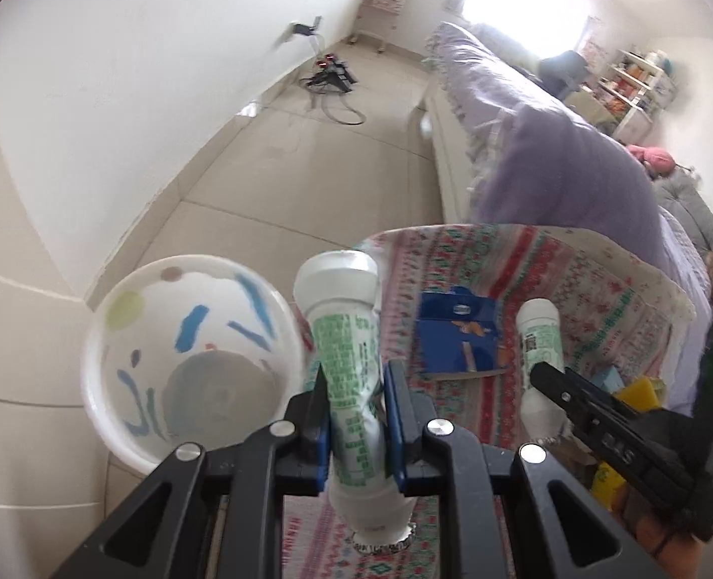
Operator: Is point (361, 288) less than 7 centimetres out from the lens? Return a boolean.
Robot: False
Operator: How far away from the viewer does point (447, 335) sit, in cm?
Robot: About 24.7 centimetres
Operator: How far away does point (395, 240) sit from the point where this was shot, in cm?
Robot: About 30.5 centimetres
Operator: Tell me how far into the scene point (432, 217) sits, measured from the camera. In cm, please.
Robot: About 89.6 centimetres
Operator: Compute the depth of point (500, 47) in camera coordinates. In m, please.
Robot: About 1.700 metres
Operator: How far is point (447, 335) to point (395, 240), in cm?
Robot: About 11.0 centimetres
